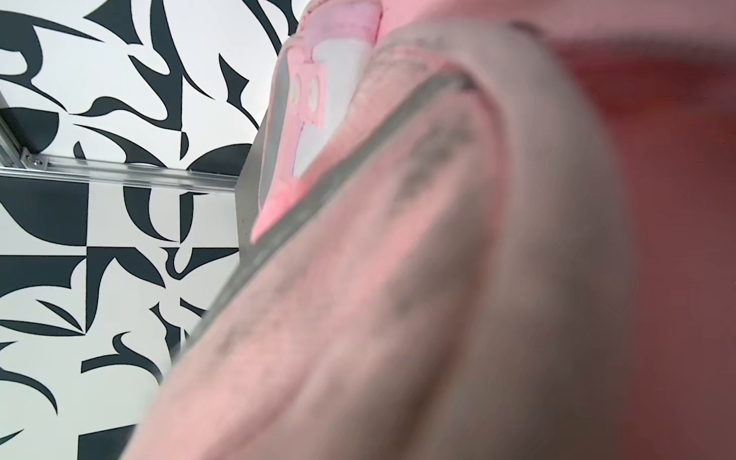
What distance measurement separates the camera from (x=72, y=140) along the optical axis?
1.976 feet

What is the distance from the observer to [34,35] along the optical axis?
42.7 cm

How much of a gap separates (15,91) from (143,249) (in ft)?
1.01

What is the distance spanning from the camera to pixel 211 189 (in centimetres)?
77.5

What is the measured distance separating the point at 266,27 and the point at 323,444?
0.53m

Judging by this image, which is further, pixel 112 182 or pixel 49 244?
pixel 112 182

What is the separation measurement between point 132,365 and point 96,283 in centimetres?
16.5

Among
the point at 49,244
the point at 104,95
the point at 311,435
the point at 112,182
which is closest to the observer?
the point at 311,435

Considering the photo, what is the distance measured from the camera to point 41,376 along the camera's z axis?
53.5cm

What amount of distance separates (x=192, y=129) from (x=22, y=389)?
1.685ft

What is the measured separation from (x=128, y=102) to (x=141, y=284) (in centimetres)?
32.4

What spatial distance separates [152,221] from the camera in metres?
0.70

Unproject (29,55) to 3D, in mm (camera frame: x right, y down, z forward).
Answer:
(-464, -224, 449)

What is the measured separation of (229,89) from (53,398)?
23.09 inches

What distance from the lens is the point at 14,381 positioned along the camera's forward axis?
517 mm

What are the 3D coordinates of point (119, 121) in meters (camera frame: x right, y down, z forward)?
(-0.440, -0.179, 0.585)

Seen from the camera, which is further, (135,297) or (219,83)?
(135,297)

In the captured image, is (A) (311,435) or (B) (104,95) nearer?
(A) (311,435)

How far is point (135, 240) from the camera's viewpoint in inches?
26.51

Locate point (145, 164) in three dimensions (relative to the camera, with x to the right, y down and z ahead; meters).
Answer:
(-0.477, -0.131, 0.705)

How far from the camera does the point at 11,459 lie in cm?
48.5

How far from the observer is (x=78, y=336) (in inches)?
22.76

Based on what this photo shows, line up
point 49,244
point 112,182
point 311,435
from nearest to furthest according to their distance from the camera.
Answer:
point 311,435 → point 49,244 → point 112,182
